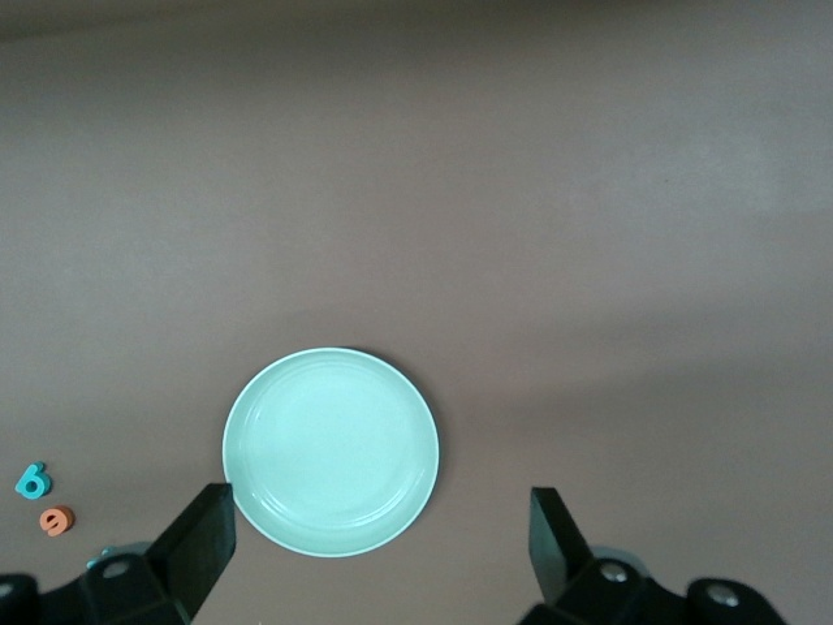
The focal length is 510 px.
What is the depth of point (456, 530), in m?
0.50
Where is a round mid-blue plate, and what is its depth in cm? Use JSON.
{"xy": [331, 445], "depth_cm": 48.4}
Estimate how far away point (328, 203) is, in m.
0.47
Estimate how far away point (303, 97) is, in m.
0.46
